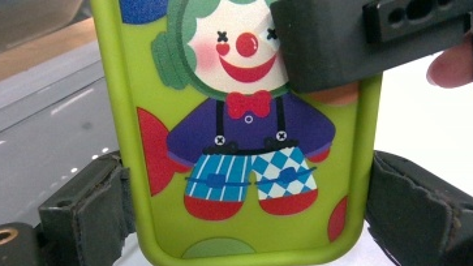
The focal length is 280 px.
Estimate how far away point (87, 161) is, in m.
0.24
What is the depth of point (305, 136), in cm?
9.1
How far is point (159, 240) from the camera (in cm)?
9.3
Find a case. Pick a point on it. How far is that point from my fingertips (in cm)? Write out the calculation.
Where the fingertips would meet: at (245, 175), depth ≈ 11.4 cm
Case: at (246, 153), depth ≈ 8.3 cm
Ahead = object depth - fingertip depth = 8.3 - 11.4 = -3.1 cm
Right of the fingertips ≈ -0.2 cm
Down from the fingertips ≈ -0.8 cm
Straight-line distance = √(ahead² + right² + down²) = √((-3.1)² + (-0.2)² + (-0.8)²) = 3.2 cm
